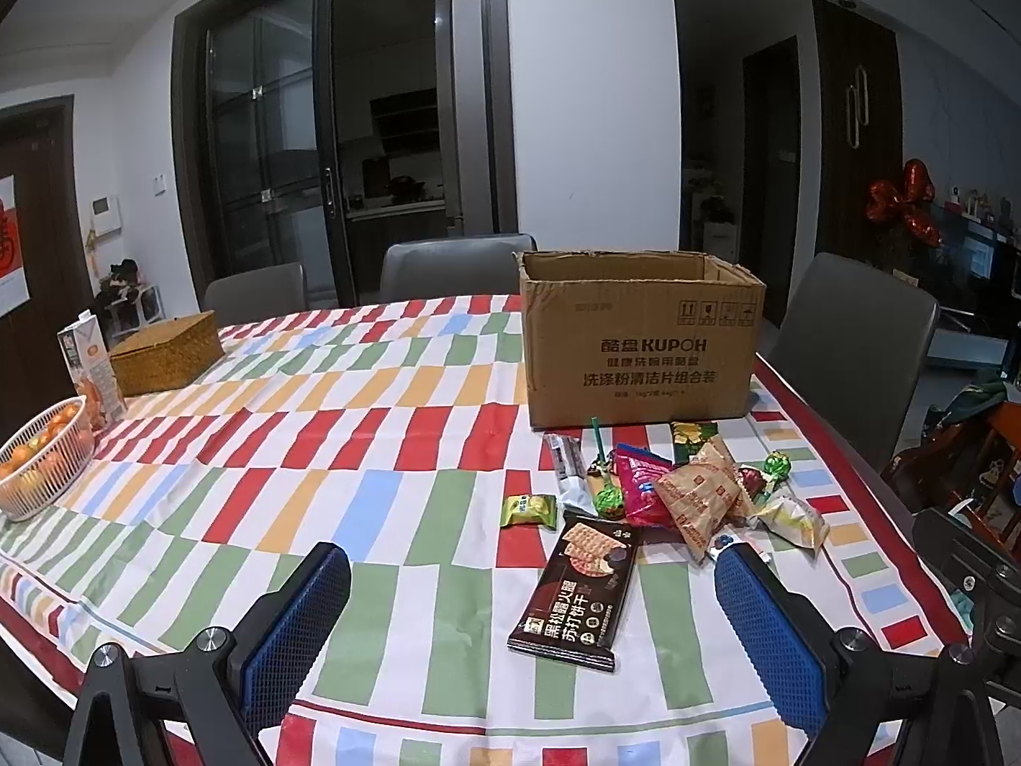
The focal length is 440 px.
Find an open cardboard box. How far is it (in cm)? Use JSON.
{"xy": [639, 349], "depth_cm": 39.3}
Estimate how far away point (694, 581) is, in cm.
27.3
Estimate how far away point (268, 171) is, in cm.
143.0
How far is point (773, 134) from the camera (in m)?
2.380
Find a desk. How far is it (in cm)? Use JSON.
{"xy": [394, 507], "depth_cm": 35.1}
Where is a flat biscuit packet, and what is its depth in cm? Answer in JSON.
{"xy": [578, 594], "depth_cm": 25.6}
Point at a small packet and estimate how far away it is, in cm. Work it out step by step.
Pixel: (529, 509)
Opposite edges: (502, 510), (557, 512)
Apparent span = √((557 - 502)² + (512 - 510)²) = 55 px
Physical span ≈ 4.3 cm
Depth = focal length · physical span / apparent span = 440 · 4.3 / 55 = 34.4 cm
